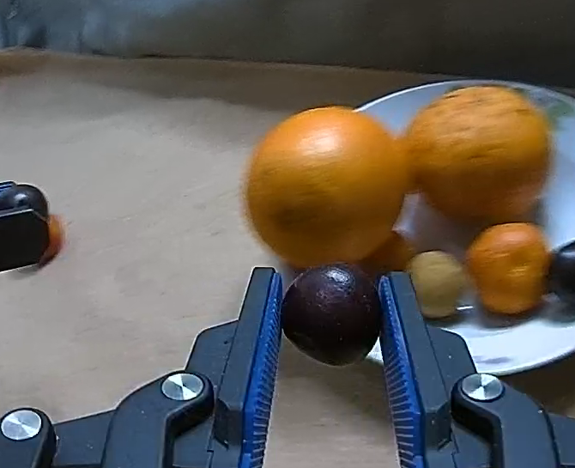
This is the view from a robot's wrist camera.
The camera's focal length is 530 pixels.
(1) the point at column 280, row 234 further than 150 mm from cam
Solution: Yes
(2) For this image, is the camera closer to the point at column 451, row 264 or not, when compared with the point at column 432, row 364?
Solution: No
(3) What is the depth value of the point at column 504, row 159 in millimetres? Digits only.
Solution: 205
